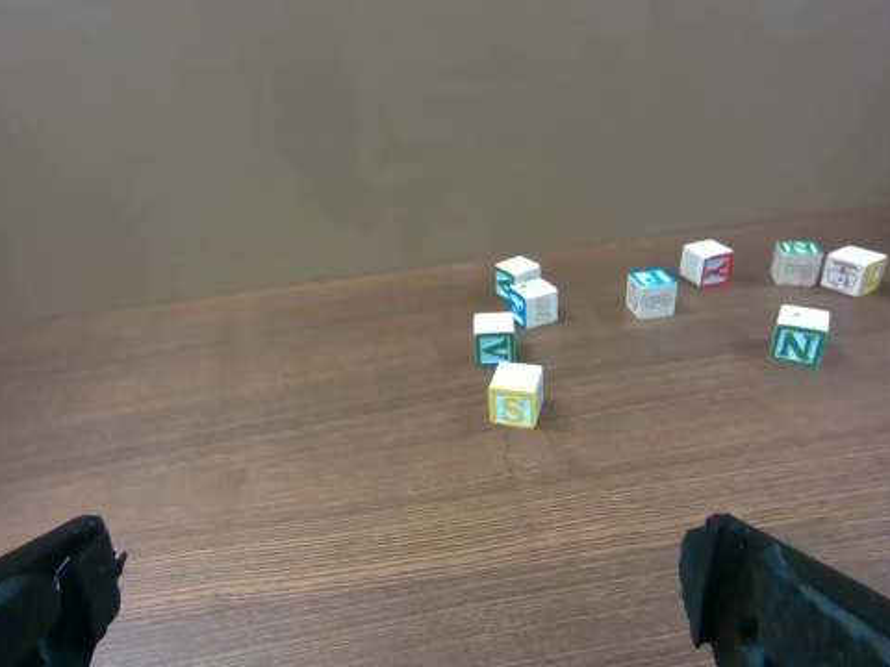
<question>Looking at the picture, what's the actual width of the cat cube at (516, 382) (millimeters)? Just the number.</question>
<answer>34</answer>
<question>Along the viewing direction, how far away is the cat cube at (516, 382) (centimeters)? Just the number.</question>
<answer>38.3</answer>
